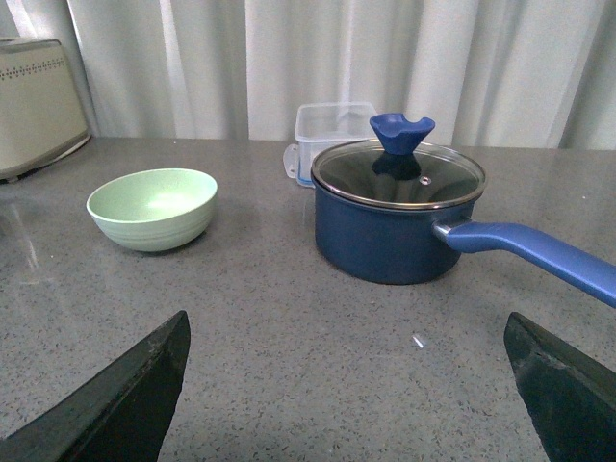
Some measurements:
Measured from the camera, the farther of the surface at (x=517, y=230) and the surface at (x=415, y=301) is the surface at (x=415, y=301).
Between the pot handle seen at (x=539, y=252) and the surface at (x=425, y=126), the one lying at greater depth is the surface at (x=425, y=126).
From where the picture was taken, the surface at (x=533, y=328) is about 9.1 centimeters away.
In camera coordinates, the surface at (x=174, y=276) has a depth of 38.1 centimeters.
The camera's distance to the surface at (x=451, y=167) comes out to 39.0 centimeters.
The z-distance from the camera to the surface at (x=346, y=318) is 33.2 centimeters.
